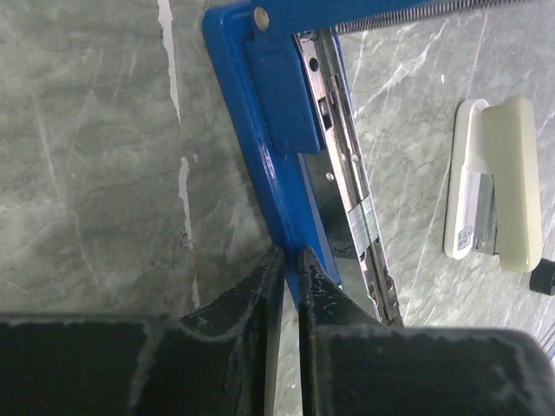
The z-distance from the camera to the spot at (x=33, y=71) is 0.094 metres.
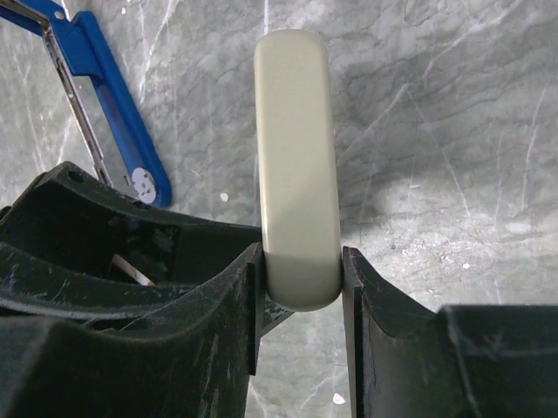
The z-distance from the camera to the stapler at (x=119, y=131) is 0.291 metres.
